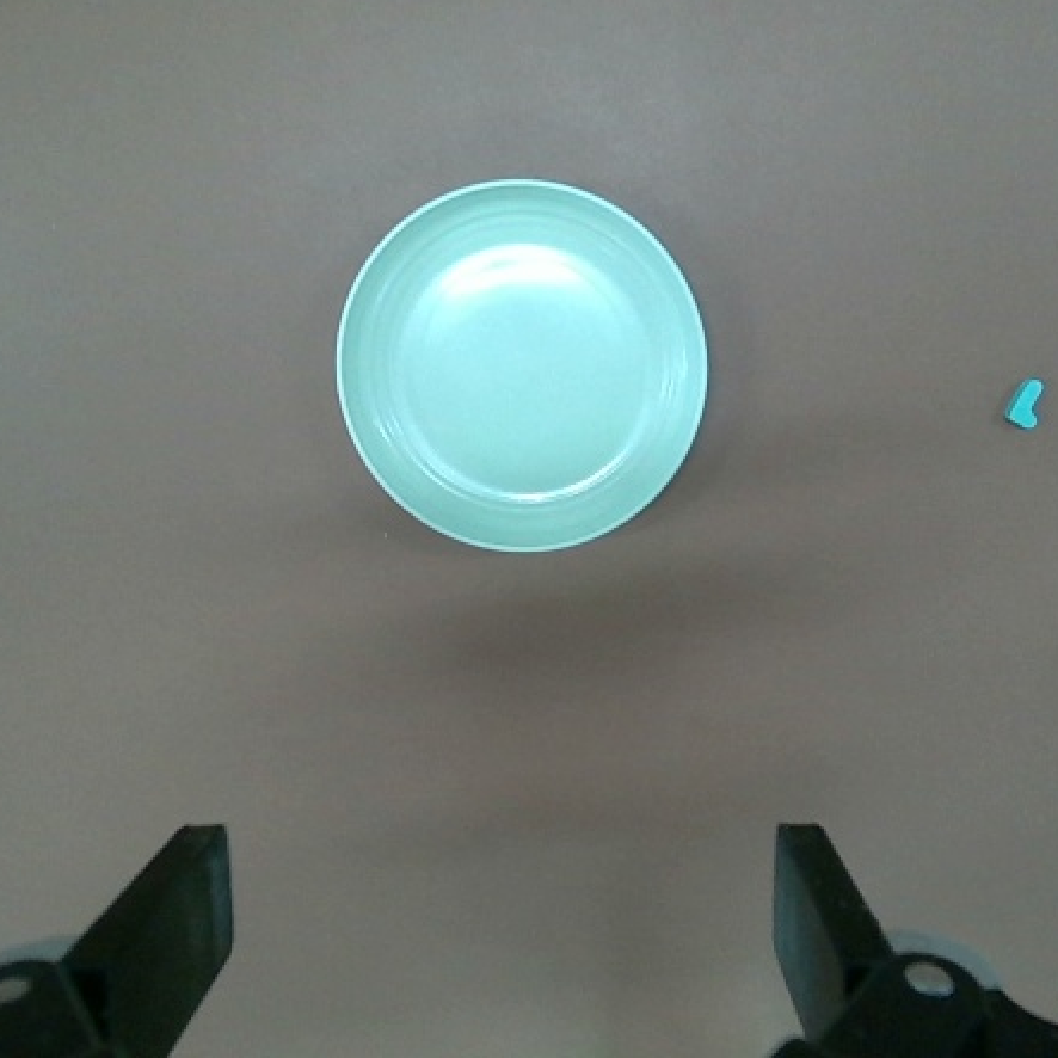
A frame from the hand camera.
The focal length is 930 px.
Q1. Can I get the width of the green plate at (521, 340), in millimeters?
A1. 196 millimetres

